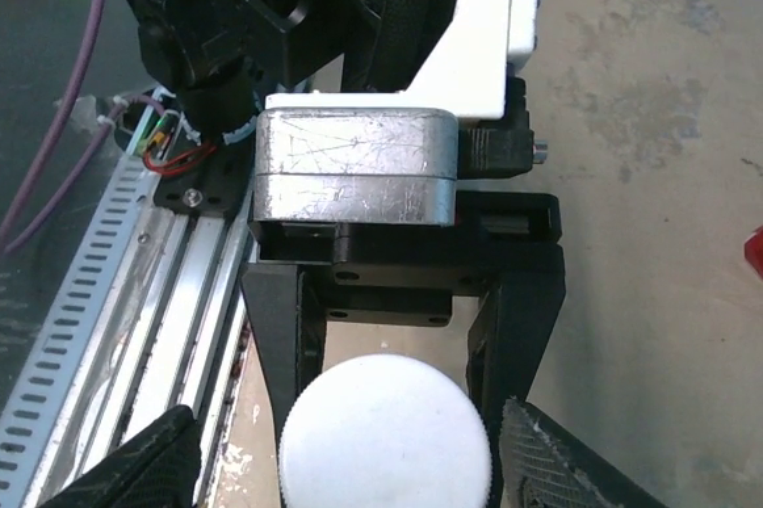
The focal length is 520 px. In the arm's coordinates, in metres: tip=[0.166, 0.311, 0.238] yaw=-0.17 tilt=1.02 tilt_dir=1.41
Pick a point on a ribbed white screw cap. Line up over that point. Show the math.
Ribbed white screw cap: at (385, 456)
Spot straight below the gripper: (350, 430)
Gap right in the picture ≈ 0.006 m
Gap up in the picture ≈ -0.004 m
Picture right, in the arm's axes = (cos(yaw), sin(yaw)) = (cos(-0.17), sin(-0.17)) = (0.986, -0.169)
Picture up, in the arm's axes = (-sin(yaw), cos(yaw)) = (0.169, 0.986)
Move = gap right × picture right + gap up × picture up = 0.006 × (0.986, -0.169) + (-0.004) × (0.169, 0.986) = (0.005, -0.005) m
New position = tip + move = (0.166, 0.311) + (0.005, -0.005) = (0.171, 0.306) m
Distance to move = √(0.005² + (-0.005)²) = 0.007 m
Lined up to begin with (within 0.02 m)? 0.007 < 0.02, so yes
